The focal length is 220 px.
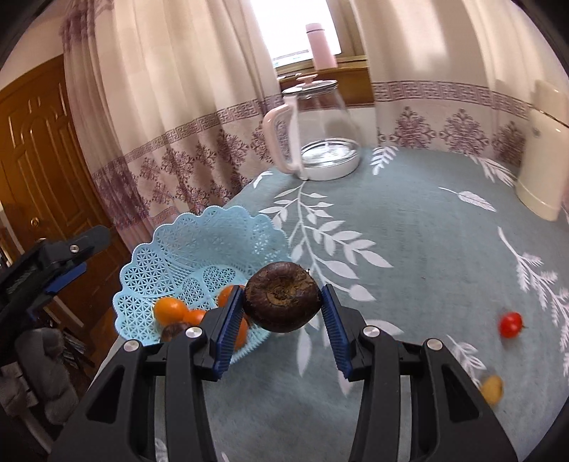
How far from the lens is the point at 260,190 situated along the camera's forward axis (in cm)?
42.9

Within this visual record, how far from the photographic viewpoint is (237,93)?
540 millimetres

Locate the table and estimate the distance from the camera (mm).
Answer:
(409, 249), 234 mm

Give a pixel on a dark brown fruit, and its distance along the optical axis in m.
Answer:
(283, 297), 0.107 m

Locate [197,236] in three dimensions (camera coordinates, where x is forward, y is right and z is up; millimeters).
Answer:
(292, -119, -3)

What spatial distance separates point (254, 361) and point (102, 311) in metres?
1.870

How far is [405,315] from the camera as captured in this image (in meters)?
0.177

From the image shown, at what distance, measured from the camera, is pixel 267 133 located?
1.156 feet

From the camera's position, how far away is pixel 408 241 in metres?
0.243

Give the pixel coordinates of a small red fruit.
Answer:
(511,324)

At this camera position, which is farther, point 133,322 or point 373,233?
point 373,233

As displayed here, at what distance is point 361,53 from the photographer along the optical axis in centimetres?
48.2

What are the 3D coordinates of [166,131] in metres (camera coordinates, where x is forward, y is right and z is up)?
(0.661, -0.429, 0.378)

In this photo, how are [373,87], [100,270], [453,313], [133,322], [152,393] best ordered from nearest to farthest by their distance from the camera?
[152,393] → [453,313] → [133,322] → [373,87] → [100,270]

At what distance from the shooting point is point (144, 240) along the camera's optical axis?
1290 mm

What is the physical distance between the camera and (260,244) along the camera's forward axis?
266 millimetres

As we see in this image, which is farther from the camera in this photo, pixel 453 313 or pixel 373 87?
pixel 373 87

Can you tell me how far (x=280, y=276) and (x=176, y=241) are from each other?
22.4 cm

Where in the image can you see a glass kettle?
[320,135]

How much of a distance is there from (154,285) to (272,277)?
21.7 centimetres

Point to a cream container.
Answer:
[544,153]

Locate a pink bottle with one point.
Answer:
(320,46)

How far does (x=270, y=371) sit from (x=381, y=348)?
142 mm
